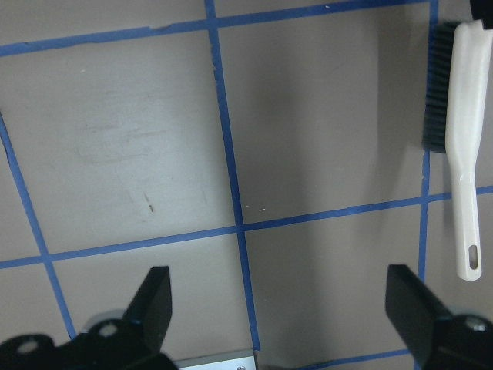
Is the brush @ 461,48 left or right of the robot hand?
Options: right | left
right
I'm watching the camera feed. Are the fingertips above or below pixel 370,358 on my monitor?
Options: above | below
above
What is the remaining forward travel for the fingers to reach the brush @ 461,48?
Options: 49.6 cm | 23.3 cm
23.3 cm
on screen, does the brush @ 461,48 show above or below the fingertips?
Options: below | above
above
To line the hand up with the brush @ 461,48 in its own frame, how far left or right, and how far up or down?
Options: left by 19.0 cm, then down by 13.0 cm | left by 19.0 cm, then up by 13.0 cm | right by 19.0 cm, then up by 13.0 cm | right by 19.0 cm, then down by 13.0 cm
right by 19.0 cm, then up by 13.0 cm
